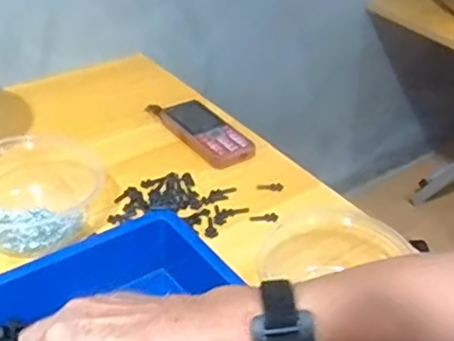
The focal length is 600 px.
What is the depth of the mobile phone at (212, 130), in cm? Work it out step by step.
Edges: (173, 105), (242, 161)
Physical span across the view ≈ 10.9 cm
Apparent span = √((242 - 173)² + (161 - 105)²) = 89 px
Distance from the camera = focal length × physical span / apparent span = 600 × 10.9 / 89 = 73.5 cm
